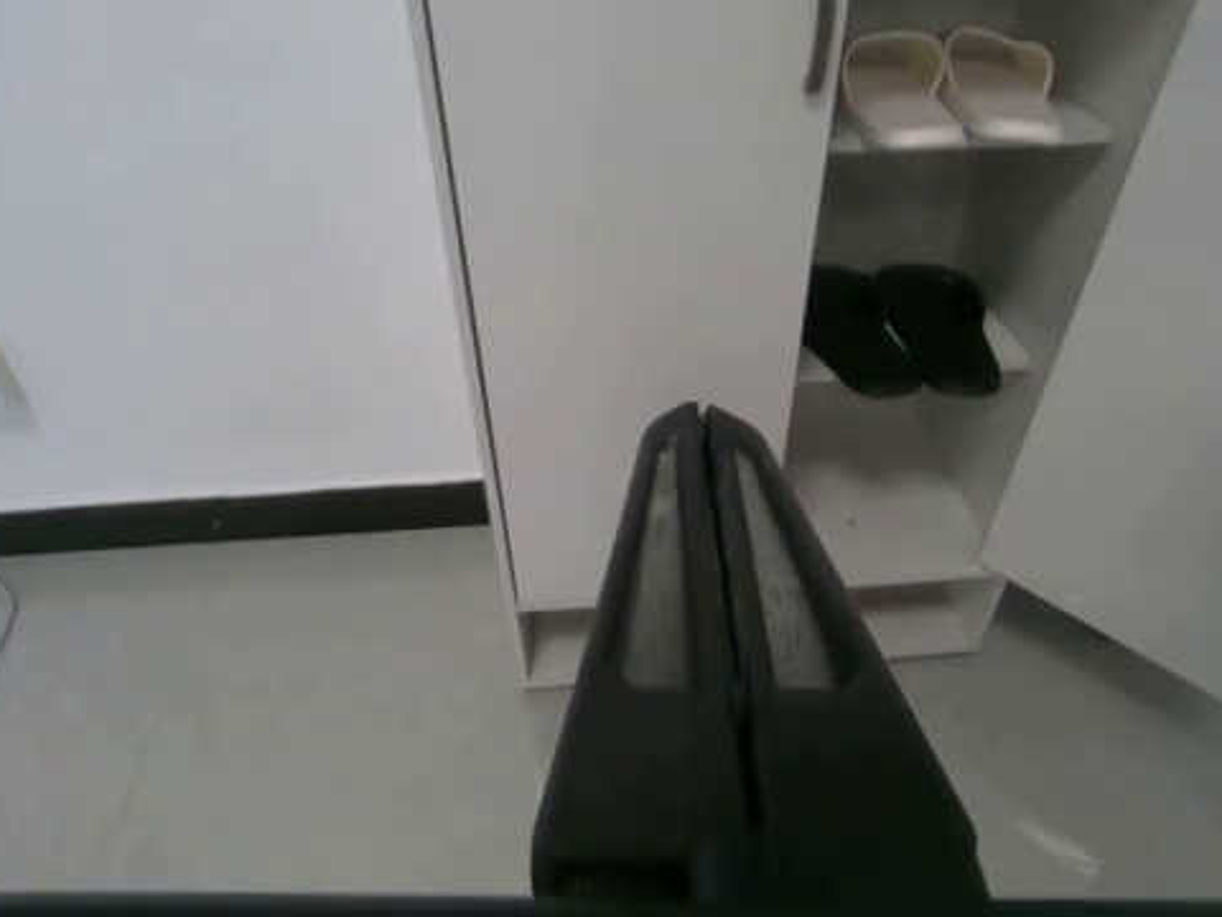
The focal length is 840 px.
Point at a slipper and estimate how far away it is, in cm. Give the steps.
Position in the image: (1001, 67)
Endpoints: (946, 79), (1047, 89)
Size in pixels = √((1047 − 946)² + (89 − 79)²) = 101 px
True size ≈ 6.7 cm
Distance = focal length × true size ÷ size in pixels = 840 × 6.7 ÷ 101 = 55.7 cm
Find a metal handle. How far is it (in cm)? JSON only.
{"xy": [821, 67], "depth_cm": 45.4}
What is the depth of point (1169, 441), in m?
0.58
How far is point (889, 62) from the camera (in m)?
0.59
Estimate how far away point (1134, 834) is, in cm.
71.8
